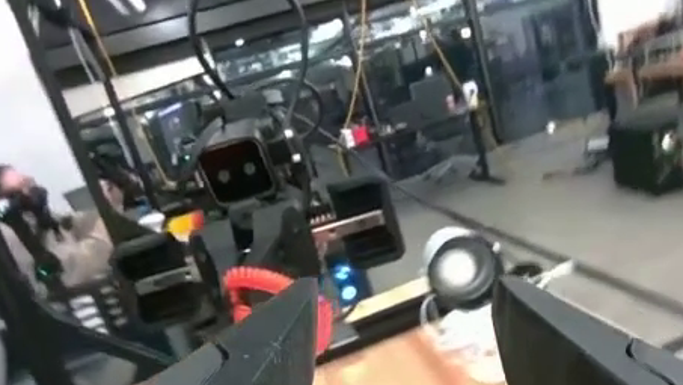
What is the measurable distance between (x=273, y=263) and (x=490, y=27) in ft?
16.980

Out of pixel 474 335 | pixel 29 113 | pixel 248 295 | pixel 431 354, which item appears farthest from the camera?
pixel 29 113

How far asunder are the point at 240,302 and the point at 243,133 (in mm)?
118

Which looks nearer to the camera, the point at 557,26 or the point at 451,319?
the point at 451,319

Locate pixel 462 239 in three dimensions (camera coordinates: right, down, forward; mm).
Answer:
(179, 70, 723)

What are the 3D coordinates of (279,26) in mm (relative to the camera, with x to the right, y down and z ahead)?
(-559, -1512, 4650)

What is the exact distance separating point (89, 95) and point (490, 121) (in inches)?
146.64

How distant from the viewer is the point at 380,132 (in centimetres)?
499.3

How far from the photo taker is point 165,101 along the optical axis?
4054 mm

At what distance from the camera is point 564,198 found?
12.786 feet

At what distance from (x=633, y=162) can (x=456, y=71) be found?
213.8cm

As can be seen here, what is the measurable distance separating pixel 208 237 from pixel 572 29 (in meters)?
5.556

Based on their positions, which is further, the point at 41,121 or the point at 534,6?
the point at 534,6

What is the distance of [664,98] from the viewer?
3340 mm

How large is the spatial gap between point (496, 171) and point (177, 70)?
3.308m

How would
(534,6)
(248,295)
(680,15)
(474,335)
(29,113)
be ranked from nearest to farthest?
(248,295) < (474,335) < (680,15) < (29,113) < (534,6)

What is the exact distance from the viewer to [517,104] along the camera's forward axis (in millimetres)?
5105

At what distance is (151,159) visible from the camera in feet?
12.797

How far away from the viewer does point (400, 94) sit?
4975mm

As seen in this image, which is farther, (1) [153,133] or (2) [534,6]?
(2) [534,6]

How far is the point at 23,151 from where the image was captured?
3.756 m

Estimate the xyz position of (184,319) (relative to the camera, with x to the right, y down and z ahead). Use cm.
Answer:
(-10.4, 8.5, 33.0)

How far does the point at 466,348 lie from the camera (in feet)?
2.130
